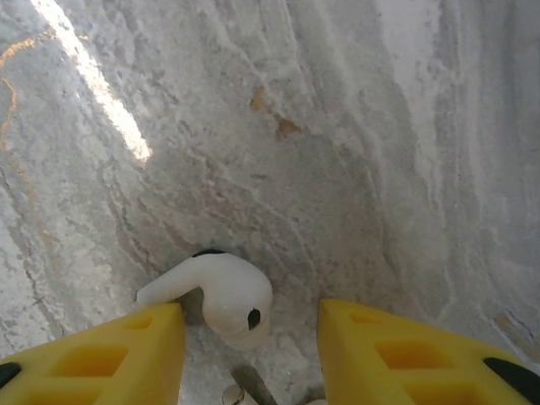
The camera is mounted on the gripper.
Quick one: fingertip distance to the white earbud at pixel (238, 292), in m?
around 0.014 m
